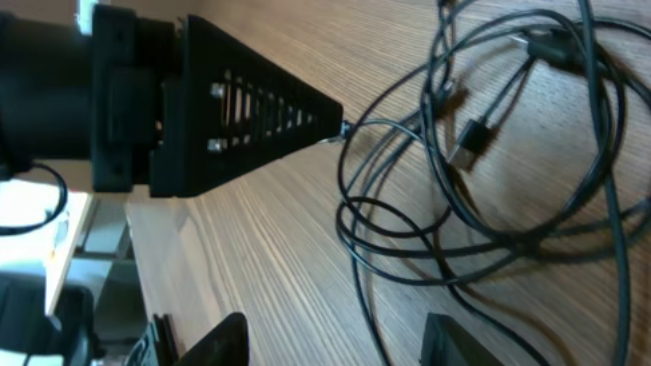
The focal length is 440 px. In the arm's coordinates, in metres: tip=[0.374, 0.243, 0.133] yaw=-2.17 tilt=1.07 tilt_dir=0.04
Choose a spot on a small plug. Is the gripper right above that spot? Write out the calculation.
Small plug: pixel (475, 138)
Going straight down, the gripper lands at: (590, 334)
Gap right in the picture: about -0.041 m
Gap up in the picture: about 0.105 m
Picture right, in the arm's axes = (cos(yaw), sin(yaw)) = (cos(-2.17), sin(-2.17)) = (-0.564, -0.826)
Picture up, in the arm's axes = (-sin(yaw), cos(yaw)) = (0.826, -0.564)
Move = gap right * picture right + gap up * picture up = -0.041 * (-0.564, -0.826) + 0.105 * (0.826, -0.564) = (0.110, -0.025) m
Target = tip + move = (0.374, 0.243) + (0.110, -0.025) = (0.484, 0.218) m
Length of the move = sqrt(0.110^2 + (-0.025)^2) = 0.113 m
Lined up (within 0.02 m)? 0.113 >= 0.02, so no
